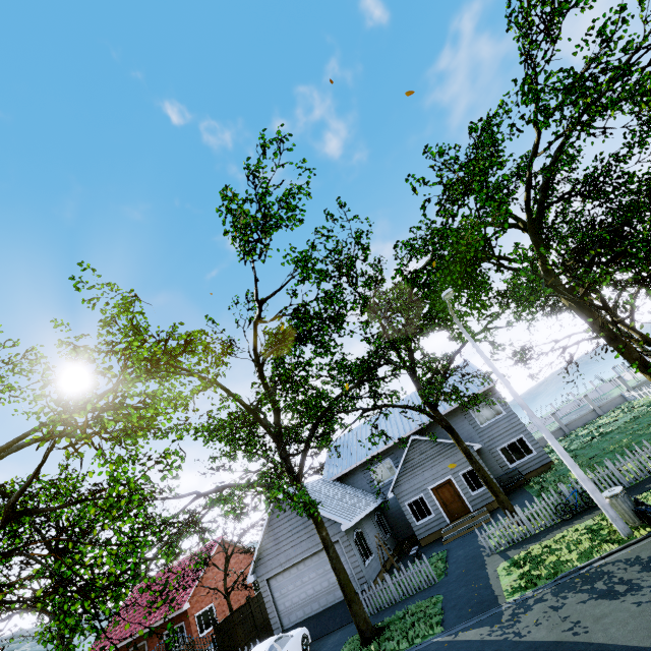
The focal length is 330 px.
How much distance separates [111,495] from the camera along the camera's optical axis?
755 centimetres

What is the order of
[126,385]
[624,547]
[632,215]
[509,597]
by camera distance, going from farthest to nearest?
1. [632,215]
2. [509,597]
3. [624,547]
4. [126,385]

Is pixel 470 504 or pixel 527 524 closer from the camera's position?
pixel 527 524

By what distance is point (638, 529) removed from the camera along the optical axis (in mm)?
9594

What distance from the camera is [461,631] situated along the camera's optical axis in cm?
976

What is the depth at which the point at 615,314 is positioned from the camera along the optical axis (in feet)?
56.0

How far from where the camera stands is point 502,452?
22750 mm

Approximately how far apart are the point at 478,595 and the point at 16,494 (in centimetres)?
1369

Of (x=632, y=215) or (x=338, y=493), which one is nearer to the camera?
(x=632, y=215)

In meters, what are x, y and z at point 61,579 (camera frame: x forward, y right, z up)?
(7.12, -5.77, -5.55)

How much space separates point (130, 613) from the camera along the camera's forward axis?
26547 mm

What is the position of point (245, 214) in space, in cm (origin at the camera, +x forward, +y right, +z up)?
(933, -229, 319)

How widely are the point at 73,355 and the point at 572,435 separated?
35845 millimetres

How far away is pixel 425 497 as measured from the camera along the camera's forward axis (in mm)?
21016

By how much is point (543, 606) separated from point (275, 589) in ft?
48.3

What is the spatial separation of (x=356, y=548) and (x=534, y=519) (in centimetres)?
892

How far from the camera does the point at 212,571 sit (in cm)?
2681

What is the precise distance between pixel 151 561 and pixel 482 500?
43.1m

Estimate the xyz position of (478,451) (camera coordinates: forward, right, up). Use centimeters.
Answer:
(2328, 1095, -899)

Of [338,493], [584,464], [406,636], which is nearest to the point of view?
[406,636]

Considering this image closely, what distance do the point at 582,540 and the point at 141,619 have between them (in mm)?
30493

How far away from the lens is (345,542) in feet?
57.3

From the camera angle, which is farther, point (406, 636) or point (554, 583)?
point (406, 636)
